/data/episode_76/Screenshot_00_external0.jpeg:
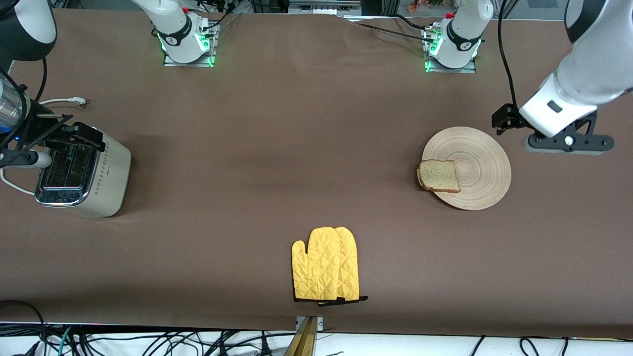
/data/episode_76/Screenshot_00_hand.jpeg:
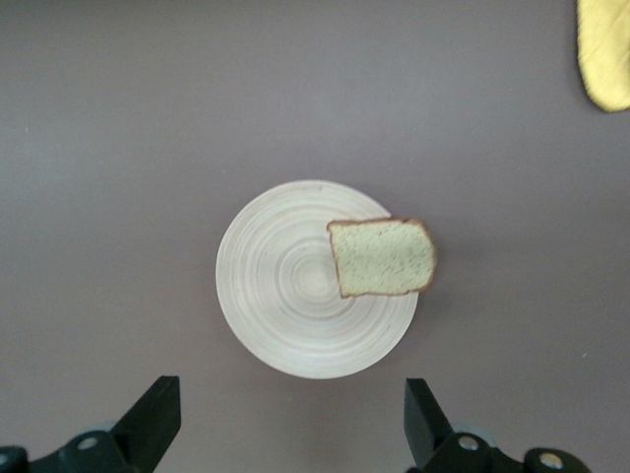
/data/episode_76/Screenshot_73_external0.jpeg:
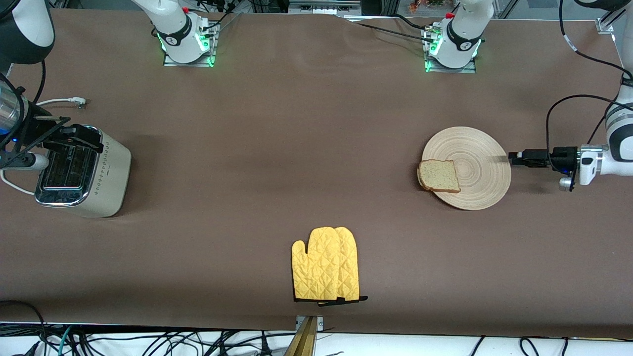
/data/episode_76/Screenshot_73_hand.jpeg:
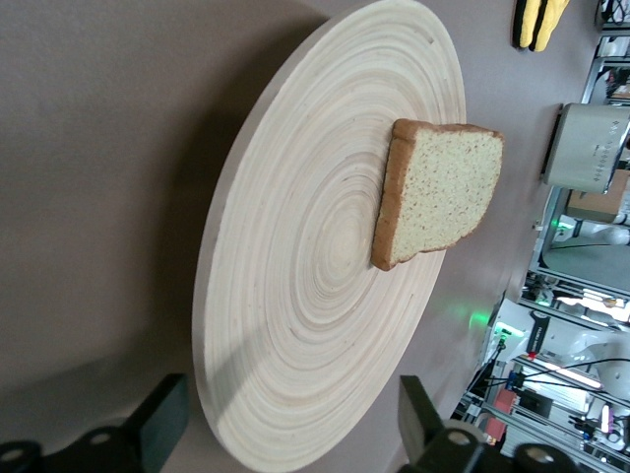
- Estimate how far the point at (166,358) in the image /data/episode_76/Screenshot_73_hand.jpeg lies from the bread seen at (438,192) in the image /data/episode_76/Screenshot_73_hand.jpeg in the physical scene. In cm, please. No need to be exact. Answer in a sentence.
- Measured point to point, the bread seen at (438,192) in the image /data/episode_76/Screenshot_73_hand.jpeg and the point at (166,358) in the image /data/episode_76/Screenshot_73_hand.jpeg are 23 cm apart.
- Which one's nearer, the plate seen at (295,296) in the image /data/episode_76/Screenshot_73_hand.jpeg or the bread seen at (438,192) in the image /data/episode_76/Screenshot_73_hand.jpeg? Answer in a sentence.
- Of the plate seen at (295,296) in the image /data/episode_76/Screenshot_73_hand.jpeg and the bread seen at (438,192) in the image /data/episode_76/Screenshot_73_hand.jpeg, the one in front from the camera's view is the plate.
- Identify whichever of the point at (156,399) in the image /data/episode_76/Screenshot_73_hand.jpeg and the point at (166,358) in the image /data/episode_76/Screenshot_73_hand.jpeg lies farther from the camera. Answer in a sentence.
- As for the point at (156,399) in the image /data/episode_76/Screenshot_73_hand.jpeg and the point at (166,358) in the image /data/episode_76/Screenshot_73_hand.jpeg, the farther away is the point at (166,358) in the image /data/episode_76/Screenshot_73_hand.jpeg.
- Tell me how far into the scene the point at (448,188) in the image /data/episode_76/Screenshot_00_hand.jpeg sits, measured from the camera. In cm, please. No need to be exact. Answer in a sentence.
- The estimated depth of the point at (448,188) in the image /data/episode_76/Screenshot_00_hand.jpeg from the camera is 54 cm.
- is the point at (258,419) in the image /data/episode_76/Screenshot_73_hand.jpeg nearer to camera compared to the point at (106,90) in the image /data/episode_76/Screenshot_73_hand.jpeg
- No
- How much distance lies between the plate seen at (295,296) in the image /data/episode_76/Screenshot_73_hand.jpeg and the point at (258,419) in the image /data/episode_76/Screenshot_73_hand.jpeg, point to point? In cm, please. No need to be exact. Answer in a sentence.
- The estimated distance from the point at (258,419) in the image /data/episode_76/Screenshot_73_hand.jpeg to the plate seen at (295,296) in the image /data/episode_76/Screenshot_73_hand.jpeg is 7 cm.
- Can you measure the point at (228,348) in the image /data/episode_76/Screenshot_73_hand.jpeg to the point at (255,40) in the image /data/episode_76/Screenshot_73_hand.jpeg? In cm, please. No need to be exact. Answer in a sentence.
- Measured in 3D, the distance from the point at (228,348) in the image /data/episode_76/Screenshot_73_hand.jpeg to the point at (255,40) in the image /data/episode_76/Screenshot_73_hand.jpeg is 14 cm.
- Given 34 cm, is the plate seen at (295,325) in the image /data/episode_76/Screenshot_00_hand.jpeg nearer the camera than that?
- No
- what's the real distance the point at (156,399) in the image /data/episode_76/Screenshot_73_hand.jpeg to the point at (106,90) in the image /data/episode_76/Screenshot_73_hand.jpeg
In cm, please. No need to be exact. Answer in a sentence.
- A string stretched from the point at (156,399) in the image /data/episode_76/Screenshot_73_hand.jpeg to the point at (106,90) in the image /data/episode_76/Screenshot_73_hand.jpeg would measure 11 cm.
